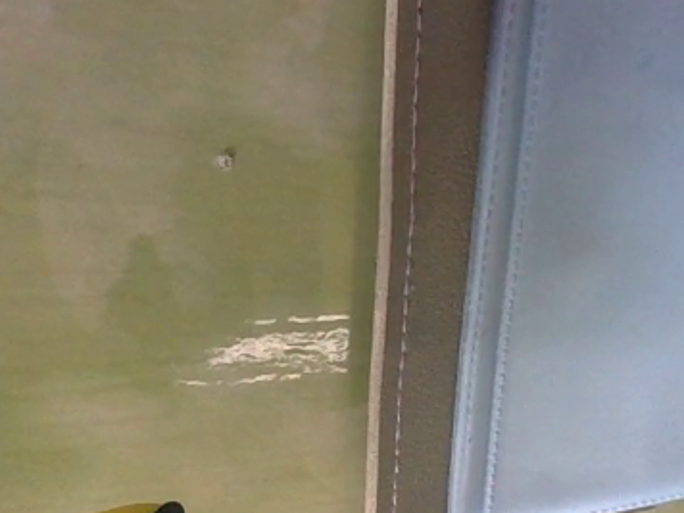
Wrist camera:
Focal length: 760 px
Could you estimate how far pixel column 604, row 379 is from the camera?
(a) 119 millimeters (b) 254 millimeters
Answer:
a
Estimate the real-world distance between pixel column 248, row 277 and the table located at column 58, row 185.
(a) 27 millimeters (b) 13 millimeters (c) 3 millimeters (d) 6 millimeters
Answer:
a
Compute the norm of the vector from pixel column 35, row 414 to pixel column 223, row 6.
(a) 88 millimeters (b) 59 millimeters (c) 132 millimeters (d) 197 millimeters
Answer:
b
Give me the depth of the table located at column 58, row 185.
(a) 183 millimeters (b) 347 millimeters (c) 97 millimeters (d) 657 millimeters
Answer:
c
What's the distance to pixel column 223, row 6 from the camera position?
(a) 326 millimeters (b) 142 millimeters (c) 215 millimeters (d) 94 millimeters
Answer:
d
